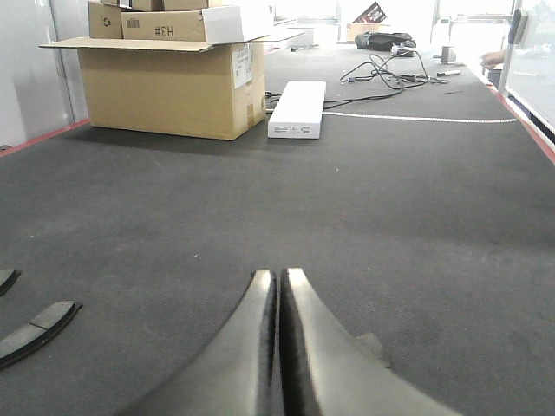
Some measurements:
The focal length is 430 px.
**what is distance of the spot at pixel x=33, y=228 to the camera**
Maybe 0.722 m.

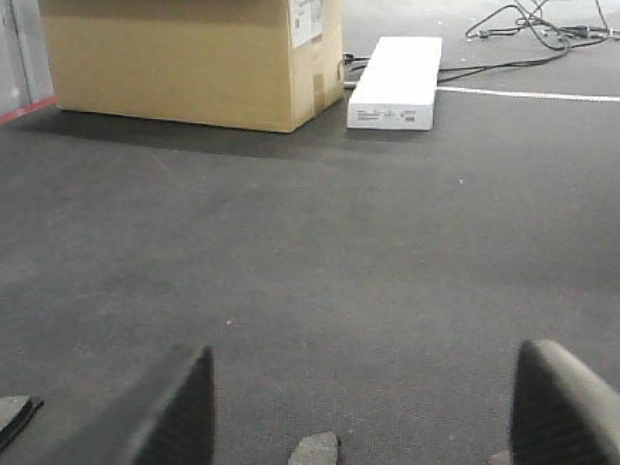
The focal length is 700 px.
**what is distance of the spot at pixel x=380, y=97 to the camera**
Maybe 1.158 m.

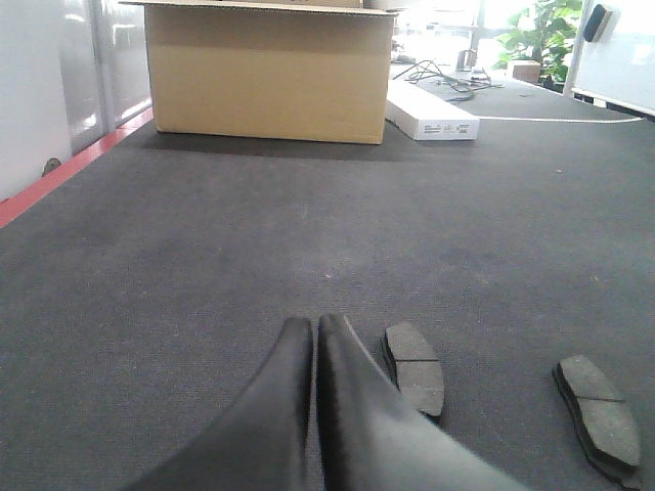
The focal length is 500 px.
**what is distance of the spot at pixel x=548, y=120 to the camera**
Maybe 1.353 m.

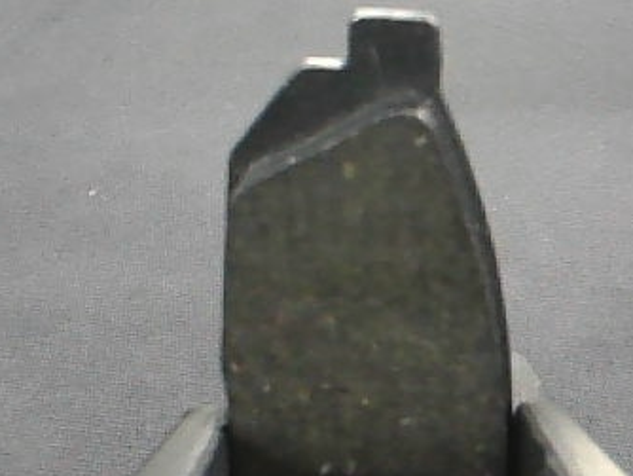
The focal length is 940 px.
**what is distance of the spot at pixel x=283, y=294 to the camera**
Maybe 0.126 m.

